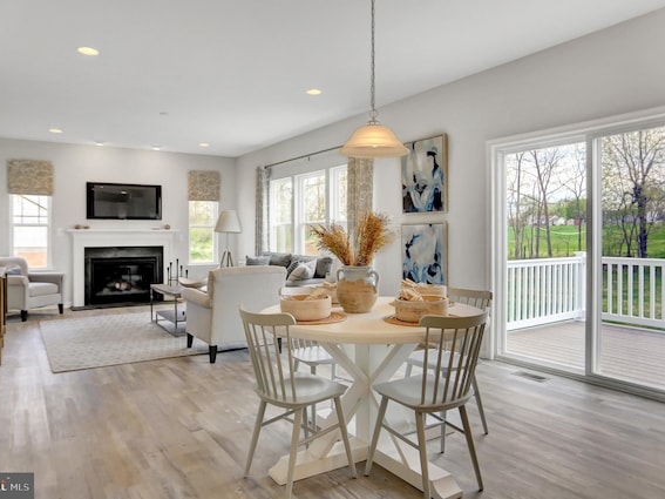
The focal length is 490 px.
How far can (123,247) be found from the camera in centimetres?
849

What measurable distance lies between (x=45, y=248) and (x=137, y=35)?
5.60m

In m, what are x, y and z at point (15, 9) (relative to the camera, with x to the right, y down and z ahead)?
(-2.14, -1.62, 3.31)

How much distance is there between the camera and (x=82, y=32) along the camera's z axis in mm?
3684

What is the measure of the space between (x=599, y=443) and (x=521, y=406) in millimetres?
640

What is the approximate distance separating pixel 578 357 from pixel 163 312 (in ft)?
15.8

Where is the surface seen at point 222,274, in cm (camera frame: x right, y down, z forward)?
(-100, 22, 446)

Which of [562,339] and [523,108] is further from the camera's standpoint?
[562,339]

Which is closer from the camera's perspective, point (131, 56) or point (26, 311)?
point (131, 56)

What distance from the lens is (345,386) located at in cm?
241

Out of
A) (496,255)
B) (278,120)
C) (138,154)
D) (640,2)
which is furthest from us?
(138,154)

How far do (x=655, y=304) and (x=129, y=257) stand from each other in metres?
7.66

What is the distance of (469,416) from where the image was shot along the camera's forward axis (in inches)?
125

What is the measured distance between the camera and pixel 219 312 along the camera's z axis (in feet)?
14.9

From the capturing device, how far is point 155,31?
368cm

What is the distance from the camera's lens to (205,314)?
181 inches

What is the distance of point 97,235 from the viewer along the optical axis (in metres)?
8.25

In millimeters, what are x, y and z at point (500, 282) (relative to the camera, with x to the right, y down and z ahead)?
(1559, 305, 4584)

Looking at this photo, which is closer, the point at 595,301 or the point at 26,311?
the point at 595,301

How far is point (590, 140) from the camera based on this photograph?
385 cm

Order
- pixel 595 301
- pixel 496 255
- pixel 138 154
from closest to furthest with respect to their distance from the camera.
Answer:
pixel 595 301, pixel 496 255, pixel 138 154

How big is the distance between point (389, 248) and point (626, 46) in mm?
2994

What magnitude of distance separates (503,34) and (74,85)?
4098 mm
